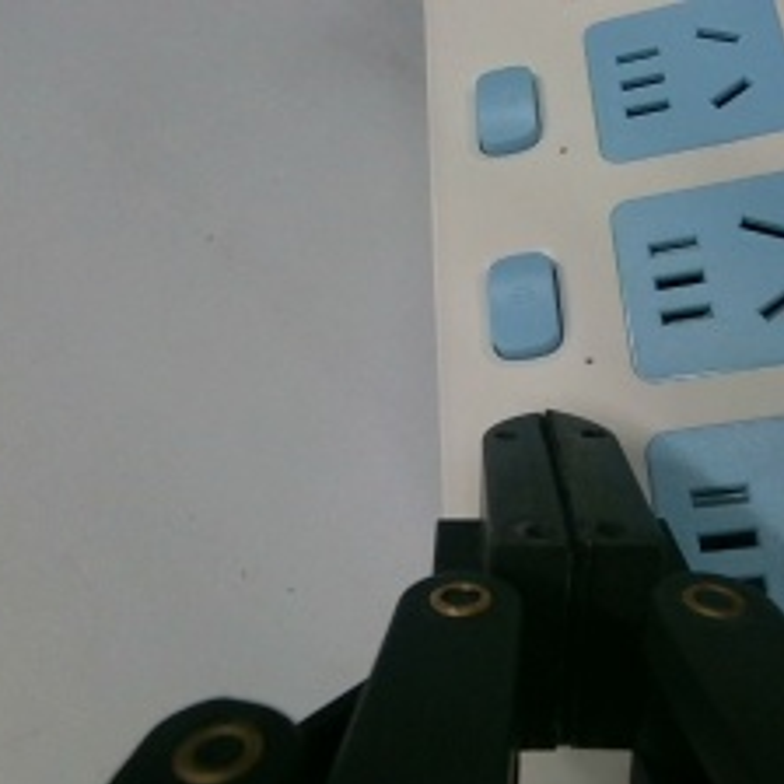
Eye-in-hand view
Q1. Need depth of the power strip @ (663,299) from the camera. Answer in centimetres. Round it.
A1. 12

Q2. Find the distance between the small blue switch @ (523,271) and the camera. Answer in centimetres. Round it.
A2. 13

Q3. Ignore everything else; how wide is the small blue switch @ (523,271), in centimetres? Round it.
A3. 1

